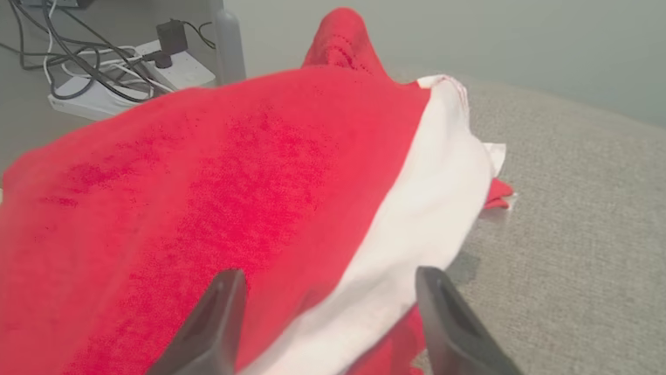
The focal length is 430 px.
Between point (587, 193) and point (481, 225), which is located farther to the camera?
point (587, 193)

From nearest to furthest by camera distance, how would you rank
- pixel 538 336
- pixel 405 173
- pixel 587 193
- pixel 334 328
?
pixel 334 328 → pixel 405 173 → pixel 538 336 → pixel 587 193

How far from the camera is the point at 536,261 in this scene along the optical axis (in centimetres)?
20.2

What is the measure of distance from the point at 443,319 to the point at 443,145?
6.8 cm

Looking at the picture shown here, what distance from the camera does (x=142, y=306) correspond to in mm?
96

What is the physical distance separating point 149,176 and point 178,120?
0.062 ft

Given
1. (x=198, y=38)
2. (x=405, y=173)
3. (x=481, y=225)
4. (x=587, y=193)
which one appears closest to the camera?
(x=405, y=173)

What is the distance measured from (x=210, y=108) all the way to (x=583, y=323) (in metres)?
0.172

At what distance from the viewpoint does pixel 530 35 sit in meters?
0.559

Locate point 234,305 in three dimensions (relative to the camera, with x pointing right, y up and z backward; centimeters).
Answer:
(-2.1, -2.5, -8.8)

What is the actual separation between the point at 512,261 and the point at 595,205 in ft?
0.232

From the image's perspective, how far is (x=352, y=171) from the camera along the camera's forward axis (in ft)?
0.396

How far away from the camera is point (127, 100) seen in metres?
0.927

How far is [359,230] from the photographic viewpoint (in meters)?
0.109

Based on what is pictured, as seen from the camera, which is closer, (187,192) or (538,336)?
(187,192)

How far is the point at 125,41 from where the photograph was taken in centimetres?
123.7

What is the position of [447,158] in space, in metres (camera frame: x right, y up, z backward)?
(0.035, 0.009, -0.134)

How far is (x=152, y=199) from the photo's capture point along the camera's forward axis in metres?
0.112

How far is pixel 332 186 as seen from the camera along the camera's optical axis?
117 mm

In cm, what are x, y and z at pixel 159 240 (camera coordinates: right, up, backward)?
(-4.2, -1.3, -10.3)

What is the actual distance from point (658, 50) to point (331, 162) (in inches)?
22.24

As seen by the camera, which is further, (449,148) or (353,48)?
(353,48)

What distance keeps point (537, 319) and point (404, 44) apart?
0.522 m
